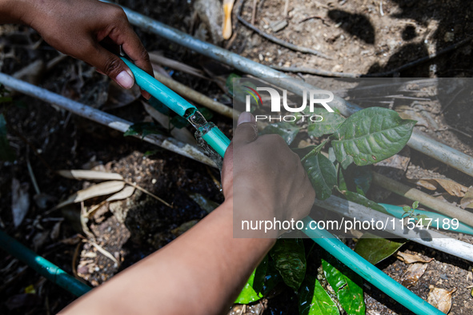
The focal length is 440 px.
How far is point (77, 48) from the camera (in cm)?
48.3
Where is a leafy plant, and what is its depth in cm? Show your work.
Position in the image: (350, 185)
Edges: (307, 313), (362, 110)
Size in the image = sqrt((362 - 307)**2 + (313 - 110)**2) = 210 px
True size ~ 24.0 cm
Distance from the camera = focal length * true size / size in the image = 440 * 24.0 / 210 = 50.3 cm
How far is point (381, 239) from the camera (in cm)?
51.4
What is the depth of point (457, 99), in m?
0.580
